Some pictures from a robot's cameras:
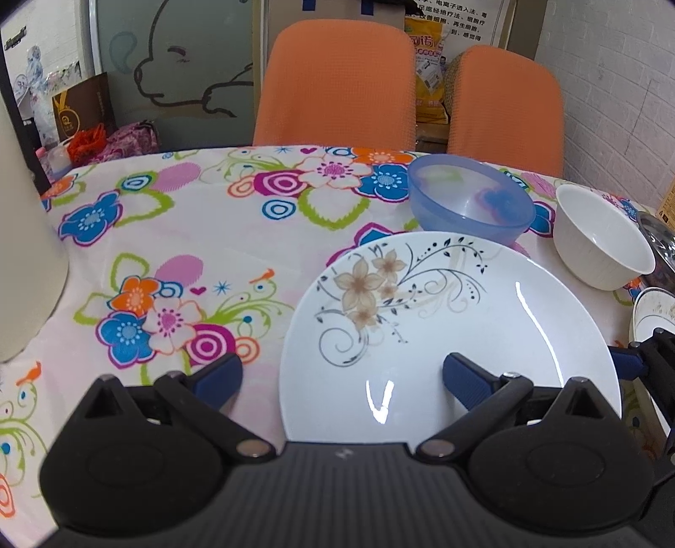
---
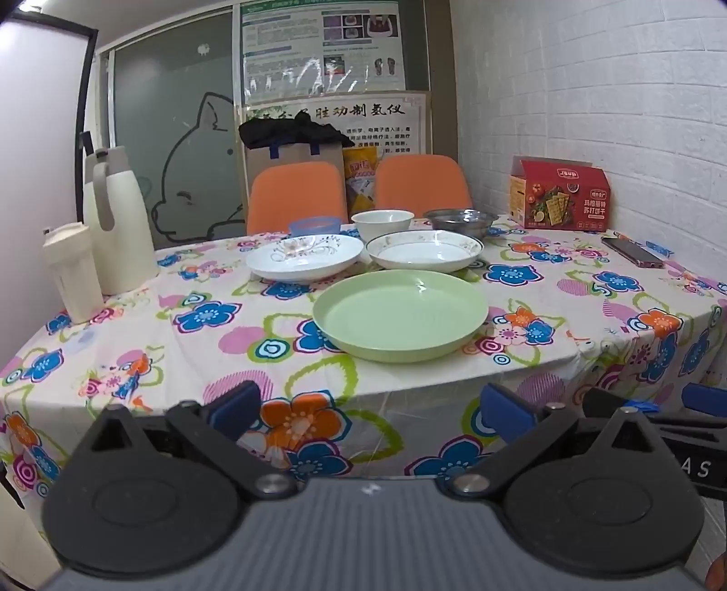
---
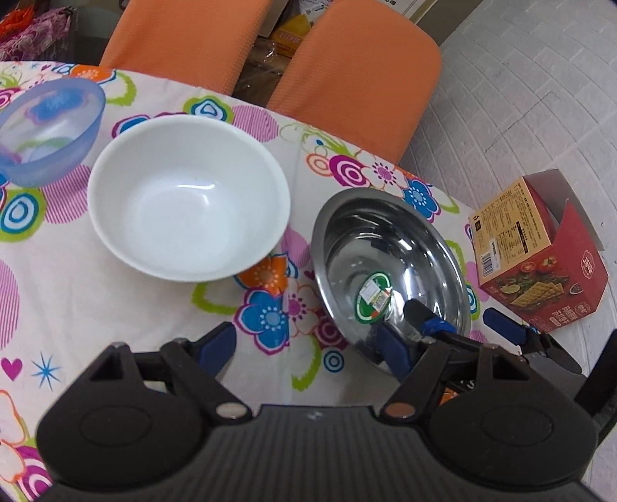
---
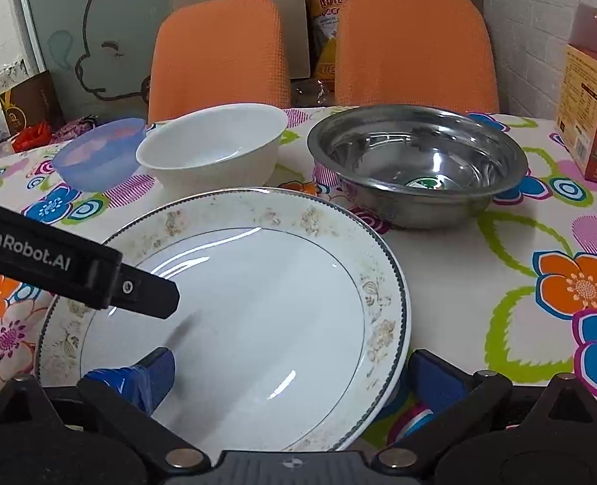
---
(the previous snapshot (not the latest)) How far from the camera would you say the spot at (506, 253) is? roughly 11.4 inches
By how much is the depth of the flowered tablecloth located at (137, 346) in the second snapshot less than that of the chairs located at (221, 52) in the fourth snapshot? 16.8 inches
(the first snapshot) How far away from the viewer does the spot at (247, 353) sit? roughly 6.1 inches
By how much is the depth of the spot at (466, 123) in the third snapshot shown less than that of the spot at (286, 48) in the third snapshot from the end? 22.1 inches
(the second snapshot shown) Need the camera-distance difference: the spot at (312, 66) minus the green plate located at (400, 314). roughly 37.3 inches
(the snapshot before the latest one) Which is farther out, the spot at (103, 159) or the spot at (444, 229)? the spot at (444, 229)
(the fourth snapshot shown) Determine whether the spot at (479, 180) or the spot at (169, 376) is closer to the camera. the spot at (169, 376)
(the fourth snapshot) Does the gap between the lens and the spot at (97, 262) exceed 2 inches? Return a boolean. true
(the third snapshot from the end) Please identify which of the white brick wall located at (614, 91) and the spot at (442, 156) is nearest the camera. the white brick wall located at (614, 91)
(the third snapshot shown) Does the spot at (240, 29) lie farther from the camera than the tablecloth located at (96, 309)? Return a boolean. true
